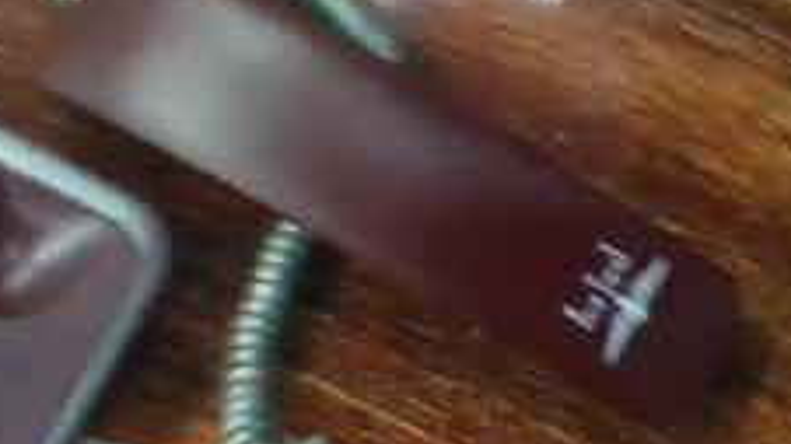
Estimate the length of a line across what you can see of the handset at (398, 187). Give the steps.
Physical size ~ 4.6 cm
Edges: (360, 257), (449, 98)
Size in pixels = sqrt((449 - 360)**2 + (257 - 98)**2) = 182 px
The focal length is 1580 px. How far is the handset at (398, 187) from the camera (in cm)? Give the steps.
Distance from the camera = focal length * physical size / size in pixels = 1580 * 4.6 / 182 = 39.9 cm
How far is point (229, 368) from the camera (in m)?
0.402
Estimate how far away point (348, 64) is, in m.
0.395
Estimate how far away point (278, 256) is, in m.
0.406
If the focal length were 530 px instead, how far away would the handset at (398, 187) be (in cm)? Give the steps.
Distance from the camera = focal length * physical size / size in pixels = 530 * 4.6 / 182 = 13.4 cm
